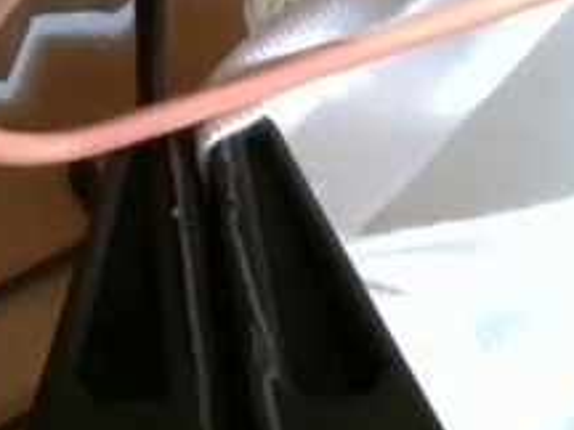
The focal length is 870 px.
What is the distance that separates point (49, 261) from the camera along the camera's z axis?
1.150 meters

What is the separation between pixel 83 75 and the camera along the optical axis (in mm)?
1291

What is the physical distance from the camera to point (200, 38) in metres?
1.360

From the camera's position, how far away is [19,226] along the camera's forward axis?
117.3cm

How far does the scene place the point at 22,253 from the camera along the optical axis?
115.7 centimetres
